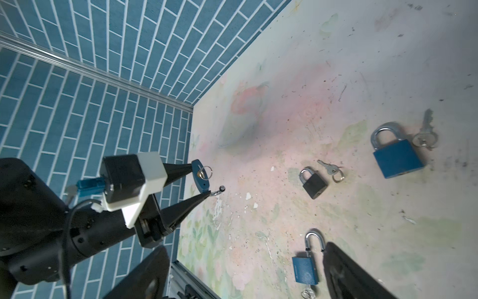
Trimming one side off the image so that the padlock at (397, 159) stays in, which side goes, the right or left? left
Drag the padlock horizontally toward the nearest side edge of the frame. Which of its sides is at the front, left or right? right
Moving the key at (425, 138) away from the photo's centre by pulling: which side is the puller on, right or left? right
